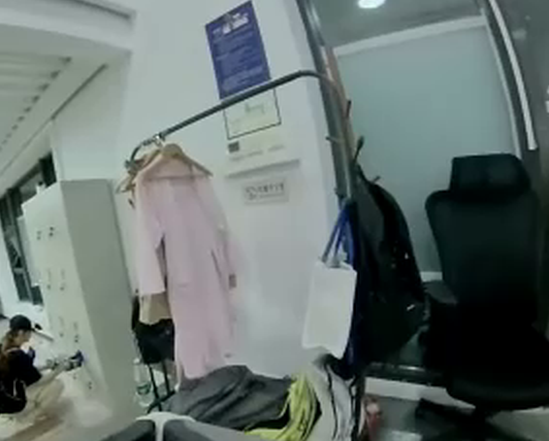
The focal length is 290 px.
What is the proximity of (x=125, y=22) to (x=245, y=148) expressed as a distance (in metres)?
1.341

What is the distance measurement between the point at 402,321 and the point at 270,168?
0.945 metres

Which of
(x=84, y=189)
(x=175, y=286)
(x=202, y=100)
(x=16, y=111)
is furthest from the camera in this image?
(x=16, y=111)

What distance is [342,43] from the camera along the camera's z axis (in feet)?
5.456

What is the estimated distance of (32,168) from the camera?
3.235 m

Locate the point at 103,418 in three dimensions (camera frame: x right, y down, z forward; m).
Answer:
(-1.144, 1.438, 1.560)

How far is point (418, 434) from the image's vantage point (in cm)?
128.2

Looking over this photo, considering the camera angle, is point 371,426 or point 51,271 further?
point 51,271

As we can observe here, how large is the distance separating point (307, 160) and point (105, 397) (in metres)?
2.214

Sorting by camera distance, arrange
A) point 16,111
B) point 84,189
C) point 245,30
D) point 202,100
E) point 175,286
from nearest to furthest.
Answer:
point 175,286
point 245,30
point 202,100
point 84,189
point 16,111

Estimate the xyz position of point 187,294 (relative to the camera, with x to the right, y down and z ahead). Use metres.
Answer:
(-0.358, 0.311, 1.184)

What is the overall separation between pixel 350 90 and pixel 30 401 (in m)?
2.931

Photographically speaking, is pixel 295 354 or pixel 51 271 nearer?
pixel 295 354

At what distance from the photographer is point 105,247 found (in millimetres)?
1912

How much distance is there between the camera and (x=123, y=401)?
184.6 cm

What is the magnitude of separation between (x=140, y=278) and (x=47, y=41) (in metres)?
1.571

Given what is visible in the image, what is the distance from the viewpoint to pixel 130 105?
1.872 meters

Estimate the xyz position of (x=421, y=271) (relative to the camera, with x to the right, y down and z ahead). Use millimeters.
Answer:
(807, 244, 1630)

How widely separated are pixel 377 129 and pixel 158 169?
3.819ft

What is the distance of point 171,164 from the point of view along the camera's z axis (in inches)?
49.27

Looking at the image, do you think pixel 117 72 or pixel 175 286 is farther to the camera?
pixel 117 72

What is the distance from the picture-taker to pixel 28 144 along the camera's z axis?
2562 mm

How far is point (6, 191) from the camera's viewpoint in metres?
3.717
